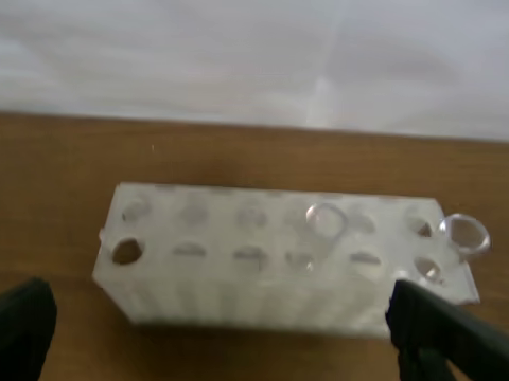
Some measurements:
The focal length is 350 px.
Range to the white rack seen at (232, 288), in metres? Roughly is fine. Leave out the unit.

0.19

